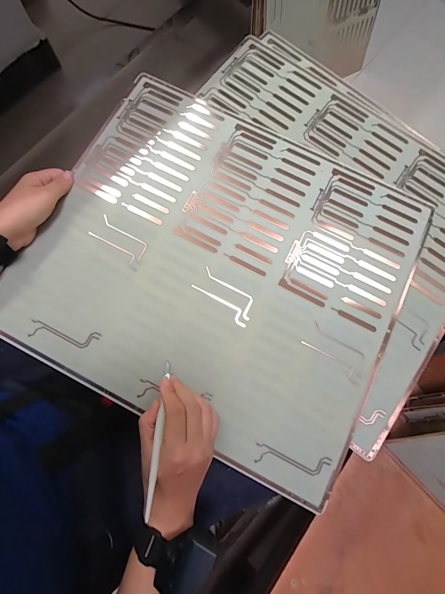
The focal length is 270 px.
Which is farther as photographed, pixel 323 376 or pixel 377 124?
pixel 377 124

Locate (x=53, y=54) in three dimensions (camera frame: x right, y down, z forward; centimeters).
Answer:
(-56.6, -81.1, 86.1)

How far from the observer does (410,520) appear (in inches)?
18.13

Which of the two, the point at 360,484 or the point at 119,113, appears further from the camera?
the point at 360,484

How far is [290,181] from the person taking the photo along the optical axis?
0.391 meters

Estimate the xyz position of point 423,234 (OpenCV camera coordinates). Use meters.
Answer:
(0.280, -0.088, 0.387)

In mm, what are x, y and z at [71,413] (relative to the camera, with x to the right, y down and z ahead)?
(-201, 154, 355)

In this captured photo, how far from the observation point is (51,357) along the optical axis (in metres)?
0.329

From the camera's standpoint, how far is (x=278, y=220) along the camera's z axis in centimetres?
38.0

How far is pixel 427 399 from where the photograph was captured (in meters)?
0.489

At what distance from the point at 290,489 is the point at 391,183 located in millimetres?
433

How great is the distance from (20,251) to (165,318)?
0.686 feet

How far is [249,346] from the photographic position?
1.134 feet

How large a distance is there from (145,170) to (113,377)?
0.945ft

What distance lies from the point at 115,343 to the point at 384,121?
1.698 ft

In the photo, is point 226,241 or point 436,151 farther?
point 436,151

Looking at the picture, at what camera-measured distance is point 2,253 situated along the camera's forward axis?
31.9 cm

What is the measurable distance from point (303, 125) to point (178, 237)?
0.266 meters

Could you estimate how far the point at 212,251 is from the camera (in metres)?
0.367

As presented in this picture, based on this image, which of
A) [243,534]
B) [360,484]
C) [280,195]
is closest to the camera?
[280,195]

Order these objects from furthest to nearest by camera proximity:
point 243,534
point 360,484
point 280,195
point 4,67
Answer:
1. point 4,67
2. point 243,534
3. point 360,484
4. point 280,195

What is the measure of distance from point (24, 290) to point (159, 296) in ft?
0.567

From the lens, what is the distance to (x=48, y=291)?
34.1cm
